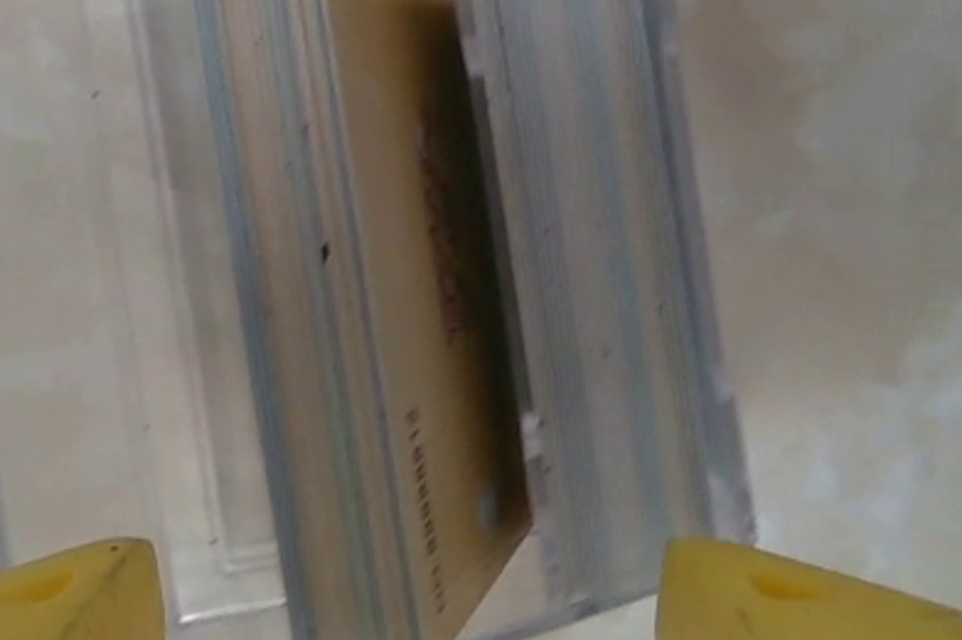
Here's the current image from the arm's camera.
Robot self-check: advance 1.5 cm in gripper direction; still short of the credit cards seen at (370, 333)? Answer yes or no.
Yes.

